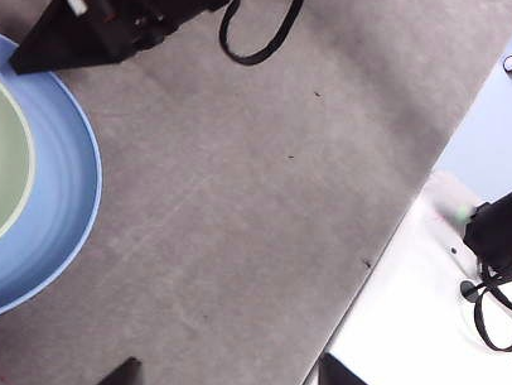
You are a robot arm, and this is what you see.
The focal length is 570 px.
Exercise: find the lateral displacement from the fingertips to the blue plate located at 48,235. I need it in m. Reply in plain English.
The left/right gap between the gripper fingers and the blue plate measures 0.106 m to the left.
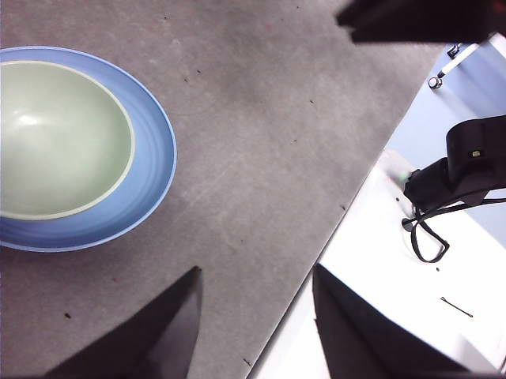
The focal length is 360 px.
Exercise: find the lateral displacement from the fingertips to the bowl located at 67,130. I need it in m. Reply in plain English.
The left/right gap between the gripper fingers and the bowl located at 67,130 measures 0.174 m to the left.
